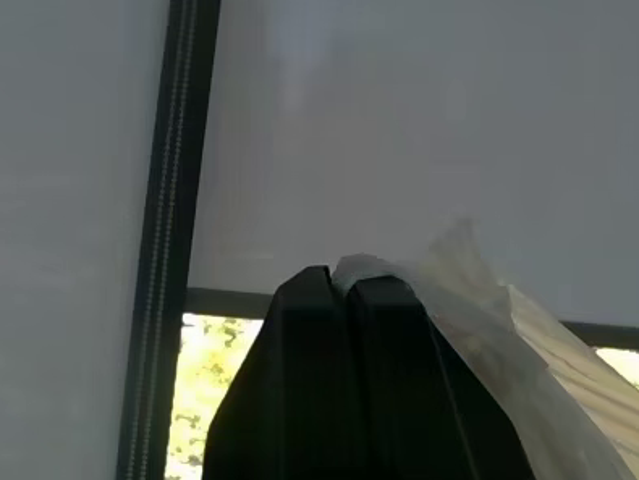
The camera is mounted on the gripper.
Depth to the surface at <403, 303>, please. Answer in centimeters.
8.0
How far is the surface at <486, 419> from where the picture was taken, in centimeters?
6.9
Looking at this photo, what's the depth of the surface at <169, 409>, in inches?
27.0
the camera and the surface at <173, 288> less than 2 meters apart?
yes
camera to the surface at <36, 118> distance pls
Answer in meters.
0.586
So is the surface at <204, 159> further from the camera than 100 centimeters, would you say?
no
